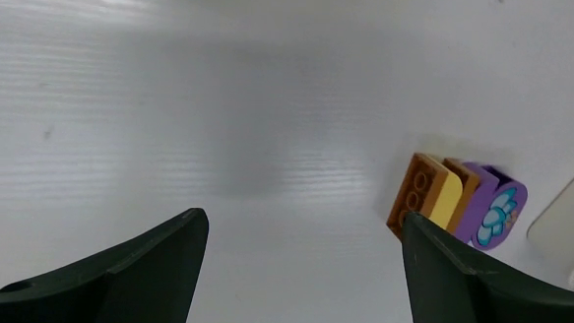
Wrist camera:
Distance from the fingertips to the orange brick at pixel (416, 195): 152 mm.
